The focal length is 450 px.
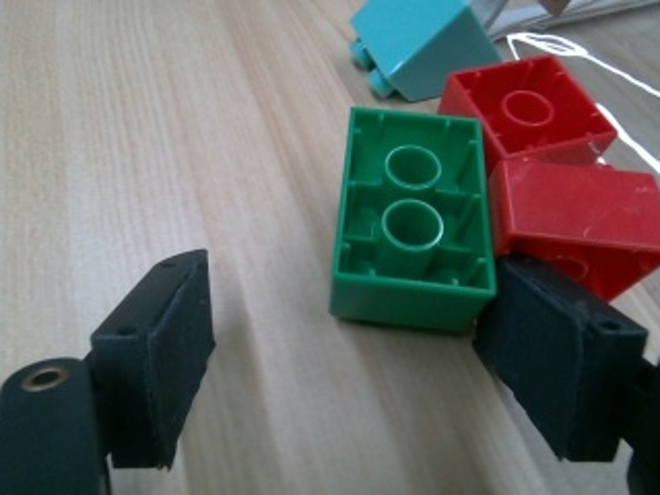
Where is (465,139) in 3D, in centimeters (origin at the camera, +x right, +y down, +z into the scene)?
(2.8, -2.3, 9.6)

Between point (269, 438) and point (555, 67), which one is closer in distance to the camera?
point (269, 438)

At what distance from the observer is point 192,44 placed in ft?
0.520

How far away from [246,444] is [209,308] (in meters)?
0.031

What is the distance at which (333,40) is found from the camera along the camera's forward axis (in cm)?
16.2

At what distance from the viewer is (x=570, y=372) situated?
67mm

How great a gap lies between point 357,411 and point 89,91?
131 millimetres

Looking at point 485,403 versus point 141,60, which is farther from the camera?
point 141,60

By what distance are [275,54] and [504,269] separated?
117 mm

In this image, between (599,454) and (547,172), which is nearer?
(599,454)

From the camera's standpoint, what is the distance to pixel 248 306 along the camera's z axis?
10.9 cm

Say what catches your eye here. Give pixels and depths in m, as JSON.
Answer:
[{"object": "green brick", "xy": [411, 232], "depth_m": 0.090}]

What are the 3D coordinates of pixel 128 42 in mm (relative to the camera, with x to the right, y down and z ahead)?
(-73, -74, 158)

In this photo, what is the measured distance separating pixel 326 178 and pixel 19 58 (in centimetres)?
12.0

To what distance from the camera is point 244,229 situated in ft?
0.394

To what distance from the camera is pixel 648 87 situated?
154 mm

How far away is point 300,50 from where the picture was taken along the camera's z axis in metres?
0.158

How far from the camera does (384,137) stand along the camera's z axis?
9.7cm
